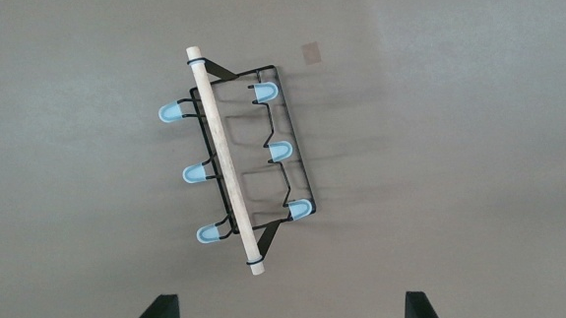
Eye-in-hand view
how do i move the hand so it points straight at the wooden rod handle at (226, 162), left/right and up/down
Give it in cm. Tell me briefly. Translate 8.5 centimetres left and 3.4 centimetres up.
Along the approach axis only, how far from the fingertips to the wooden rod handle at (226, 162), in cm? Tell me briefly. 23.5 centimetres forward.
